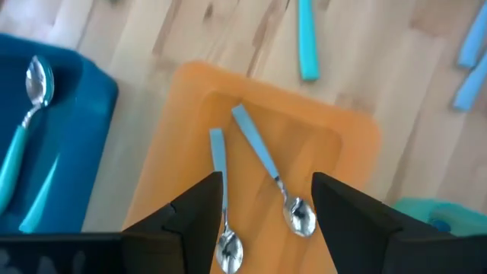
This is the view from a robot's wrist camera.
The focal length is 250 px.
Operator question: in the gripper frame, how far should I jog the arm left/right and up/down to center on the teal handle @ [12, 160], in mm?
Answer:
left 285 mm and down 67 mm
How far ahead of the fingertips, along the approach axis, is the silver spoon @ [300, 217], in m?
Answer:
0.120 m
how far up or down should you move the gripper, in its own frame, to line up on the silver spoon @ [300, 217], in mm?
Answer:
down 111 mm
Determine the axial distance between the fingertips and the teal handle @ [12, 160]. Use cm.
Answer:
16.4 cm
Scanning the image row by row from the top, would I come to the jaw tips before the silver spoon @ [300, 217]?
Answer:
yes
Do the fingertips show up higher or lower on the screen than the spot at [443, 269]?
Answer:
higher
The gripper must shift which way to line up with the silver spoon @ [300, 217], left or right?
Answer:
right
